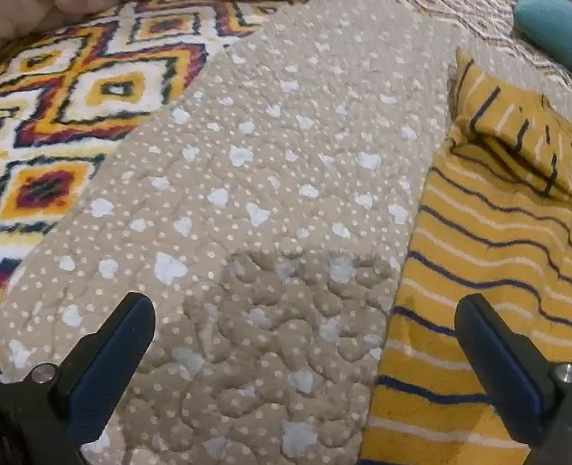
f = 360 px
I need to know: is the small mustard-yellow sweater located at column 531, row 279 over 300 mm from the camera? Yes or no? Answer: no
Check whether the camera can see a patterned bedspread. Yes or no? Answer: yes
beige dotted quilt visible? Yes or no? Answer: yes
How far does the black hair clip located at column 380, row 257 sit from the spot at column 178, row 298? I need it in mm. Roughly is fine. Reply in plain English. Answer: I don't see the black hair clip anywhere in the frame.
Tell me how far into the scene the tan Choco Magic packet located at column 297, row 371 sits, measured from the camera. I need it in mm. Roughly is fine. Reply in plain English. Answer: I don't see the tan Choco Magic packet anywhere in the frame.
